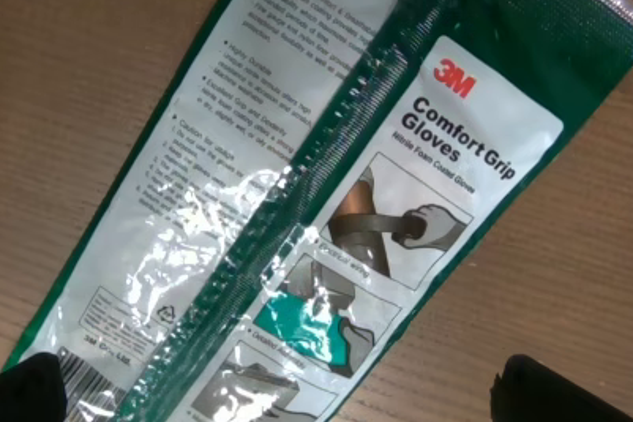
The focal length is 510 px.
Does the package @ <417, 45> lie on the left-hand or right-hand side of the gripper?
Should be right.
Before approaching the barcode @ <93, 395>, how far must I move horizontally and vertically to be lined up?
Move 7.9 centimetres left and 10.3 centimetres down to align with the barcode @ <93, 395>.
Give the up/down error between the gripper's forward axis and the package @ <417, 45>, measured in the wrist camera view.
Target offset 4.3 centimetres up.
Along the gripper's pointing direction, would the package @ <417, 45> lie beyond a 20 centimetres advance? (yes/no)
no
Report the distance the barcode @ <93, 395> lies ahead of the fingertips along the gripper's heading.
That'd be 9.3 centimetres.
